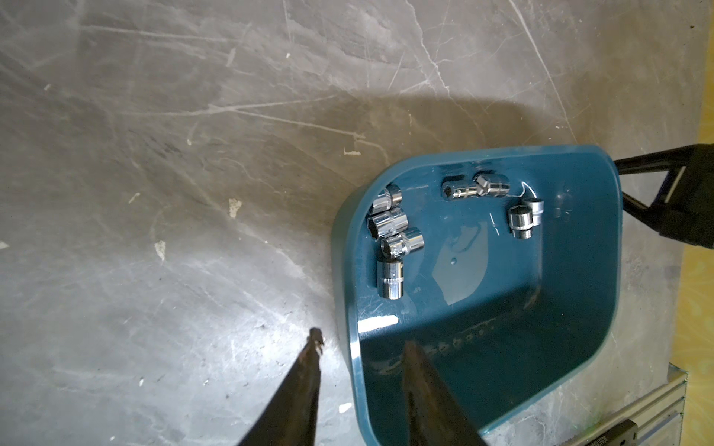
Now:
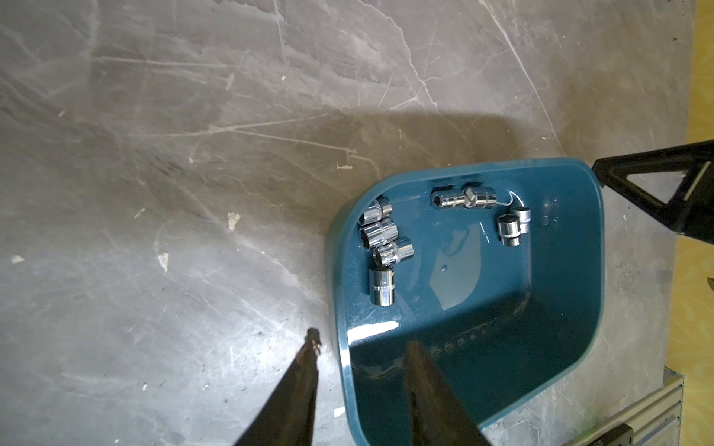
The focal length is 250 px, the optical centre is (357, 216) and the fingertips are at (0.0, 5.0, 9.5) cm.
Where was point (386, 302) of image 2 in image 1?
[394, 295]
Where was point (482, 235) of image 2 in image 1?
[491, 228]
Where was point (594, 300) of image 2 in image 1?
[608, 296]
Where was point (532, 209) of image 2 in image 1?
[544, 201]
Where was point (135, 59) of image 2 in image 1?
[127, 30]
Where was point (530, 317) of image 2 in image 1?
[540, 312]
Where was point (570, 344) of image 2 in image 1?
[581, 341]
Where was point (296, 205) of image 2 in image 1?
[301, 192]
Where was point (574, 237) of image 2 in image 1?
[589, 229]
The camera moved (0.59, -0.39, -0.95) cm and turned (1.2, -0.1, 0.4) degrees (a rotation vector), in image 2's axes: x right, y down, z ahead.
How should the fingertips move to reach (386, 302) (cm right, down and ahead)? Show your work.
Same point in image 1: (394, 295)
Lens distortion: small
With the camera's turn undone = (394, 295) rotated by (-1.2, 0.1, -0.4) degrees = (395, 301)
Shift in x = 395 - 386 = 9 px, too small to triangulate
Estimated depth ≈ 18.7 cm
Right of the camera ≈ 2.1 cm
Down from the camera ≈ 6.0 cm
From the fingertips = (right, down, depth) - fingertips = (2.1, 6.0, 18.7) - (0.0, 5.0, 9.5) = (2.1, 1.0, 9.2) cm
Between the fingers? no
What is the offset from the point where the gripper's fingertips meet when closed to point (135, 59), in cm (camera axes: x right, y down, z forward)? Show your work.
Same point in image 1: (127, 30)
Lens distortion: small
With the camera's turn undone = (127, 30) rotated by (-1.2, 0.1, -0.4) degrees = (130, 40)
Shift in y = 40 - 59 = -19 px
Pixels from centre = 40 - 216 = -176 px
Depth = (focal length × move down - pixels from centre × move ahead) / shift = (250 × (-0.39) - (-176) × (-0.95)) / (-19) = (-97.5 - 167.2) / (-19) = -264.7 / (-19) = 13.9 cm
Right of the camera ≈ -12.4 cm
Down from the camera ≈ -8.2 cm
From the fingertips = (right, down, depth) - fingertips = (-12.4, -8.2, 13.9) - (0.0, 5.0, 9.5) = (-12.4, -13.2, 4.4) cm
Between the fingers? no
